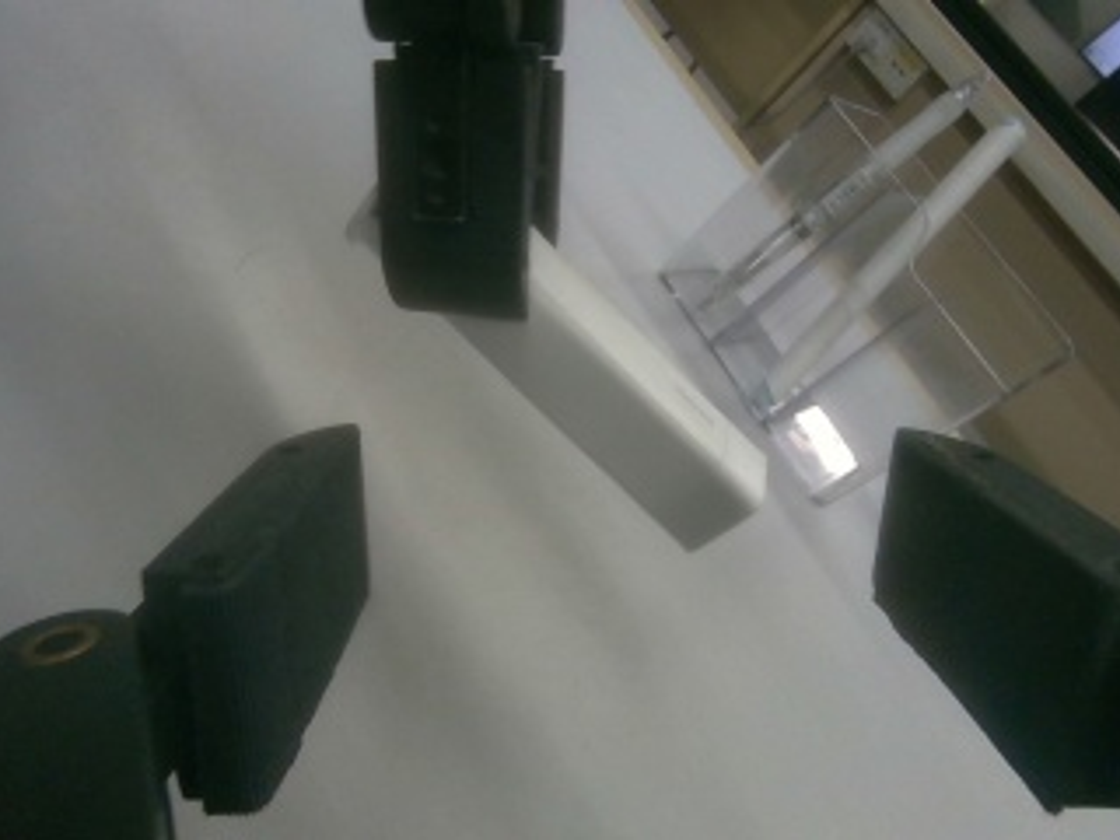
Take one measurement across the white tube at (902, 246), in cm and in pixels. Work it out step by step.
True size ≈ 14.2 cm
Edge pixels: (770, 393), (1017, 121)
Size in pixels = √((1017 - 770)² + (393 - 121)²) = 367 px
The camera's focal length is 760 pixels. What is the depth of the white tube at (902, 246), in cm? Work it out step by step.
Distance from the camera = focal length × true size / size in pixels = 760 × 14.2 / 367 = 29.4 cm
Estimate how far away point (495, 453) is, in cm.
22.4
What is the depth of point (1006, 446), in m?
1.586
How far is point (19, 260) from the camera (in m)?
0.169
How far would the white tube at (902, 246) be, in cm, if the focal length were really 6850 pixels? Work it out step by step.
Distance from the camera = focal length × true size / size in pixels = 6850 × 14.2 / 367 = 265.0 cm
